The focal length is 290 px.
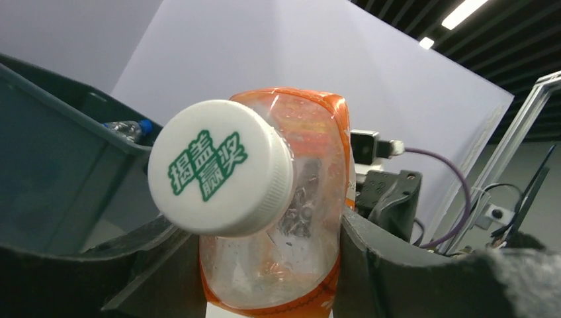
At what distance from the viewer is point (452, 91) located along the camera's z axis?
813 mm

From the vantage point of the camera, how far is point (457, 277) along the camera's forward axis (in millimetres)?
36

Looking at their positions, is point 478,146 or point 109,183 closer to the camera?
point 109,183

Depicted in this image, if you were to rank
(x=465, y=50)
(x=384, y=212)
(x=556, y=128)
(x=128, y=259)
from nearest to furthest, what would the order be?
(x=128, y=259), (x=384, y=212), (x=465, y=50), (x=556, y=128)

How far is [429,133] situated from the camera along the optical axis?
0.82m

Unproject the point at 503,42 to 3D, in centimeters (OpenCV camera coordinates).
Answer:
(163.3, -87.4, 205.3)

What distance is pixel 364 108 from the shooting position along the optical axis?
0.82 meters

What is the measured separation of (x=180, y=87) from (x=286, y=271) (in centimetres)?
83.8

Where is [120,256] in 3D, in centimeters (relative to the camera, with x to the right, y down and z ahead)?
(-3.4, 2.0, 6.1)

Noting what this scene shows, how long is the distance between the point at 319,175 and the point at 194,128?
47 mm

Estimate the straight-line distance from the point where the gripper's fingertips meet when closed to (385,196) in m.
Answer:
0.15

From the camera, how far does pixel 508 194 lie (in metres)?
0.68

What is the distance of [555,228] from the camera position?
2322mm

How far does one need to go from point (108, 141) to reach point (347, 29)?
710 mm

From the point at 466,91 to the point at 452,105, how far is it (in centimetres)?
5.4

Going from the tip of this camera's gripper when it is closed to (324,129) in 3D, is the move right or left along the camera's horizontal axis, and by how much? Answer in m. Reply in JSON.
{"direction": "right", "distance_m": 0.022}

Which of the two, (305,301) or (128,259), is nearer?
(128,259)

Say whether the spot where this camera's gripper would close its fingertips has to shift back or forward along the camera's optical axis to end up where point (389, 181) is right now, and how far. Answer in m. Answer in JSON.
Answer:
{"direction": "forward", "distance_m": 0.172}

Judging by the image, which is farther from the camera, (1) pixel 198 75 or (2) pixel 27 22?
(1) pixel 198 75

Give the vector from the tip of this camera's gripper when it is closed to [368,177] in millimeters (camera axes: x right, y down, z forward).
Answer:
(112, 1, 192)

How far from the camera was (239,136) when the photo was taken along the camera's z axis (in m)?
0.07

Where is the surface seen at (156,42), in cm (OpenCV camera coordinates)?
(-36.2, -35.6, 84.0)

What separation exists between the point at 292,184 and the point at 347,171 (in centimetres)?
3.0

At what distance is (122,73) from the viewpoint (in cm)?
84.4

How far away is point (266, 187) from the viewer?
7.0cm

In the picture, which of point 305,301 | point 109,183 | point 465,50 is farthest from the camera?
point 465,50

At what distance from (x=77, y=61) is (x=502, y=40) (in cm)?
256.5
